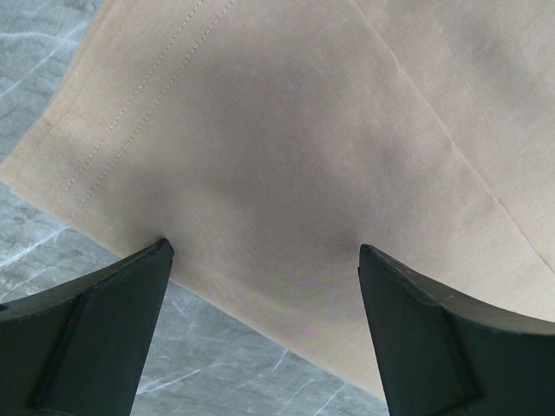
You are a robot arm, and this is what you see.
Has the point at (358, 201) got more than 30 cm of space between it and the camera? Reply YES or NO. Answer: NO.
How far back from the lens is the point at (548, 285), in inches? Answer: 7.1 in.
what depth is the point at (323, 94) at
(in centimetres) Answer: 13.0 cm.
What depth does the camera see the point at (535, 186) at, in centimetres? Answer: 15.4 cm.
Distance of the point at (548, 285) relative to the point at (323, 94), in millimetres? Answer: 162 mm.
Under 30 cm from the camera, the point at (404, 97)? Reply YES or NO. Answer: YES.
